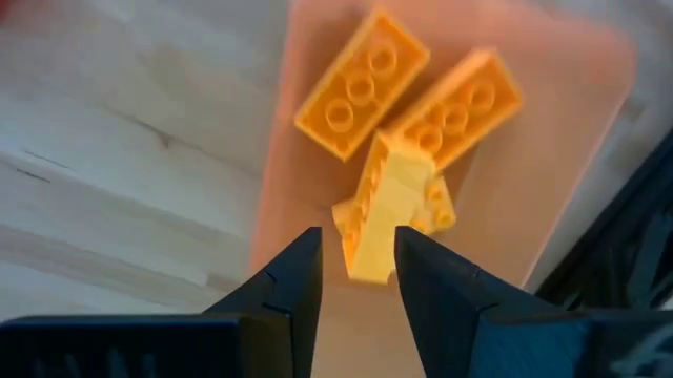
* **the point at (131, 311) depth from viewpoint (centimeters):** 24
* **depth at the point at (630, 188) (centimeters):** 21
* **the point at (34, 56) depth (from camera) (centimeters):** 17
